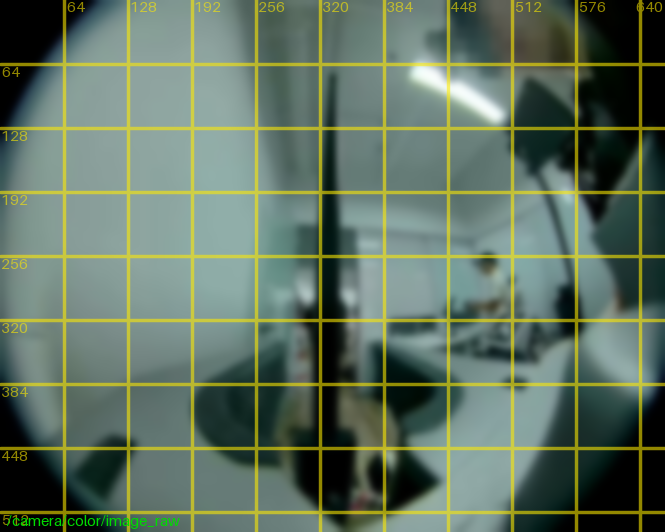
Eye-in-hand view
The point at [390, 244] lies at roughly 2.20 m from the camera.
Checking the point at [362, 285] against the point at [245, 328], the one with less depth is the point at [245, 328].
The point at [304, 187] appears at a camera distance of 2.28 m.
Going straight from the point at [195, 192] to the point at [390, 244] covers 2.22 m.
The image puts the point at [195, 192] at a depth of 0.56 m.
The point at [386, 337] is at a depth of 1.90 m.
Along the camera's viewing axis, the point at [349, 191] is 2.34 m out.
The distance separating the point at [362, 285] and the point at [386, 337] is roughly 0.77 m.
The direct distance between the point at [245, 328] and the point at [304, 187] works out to 2.10 m.
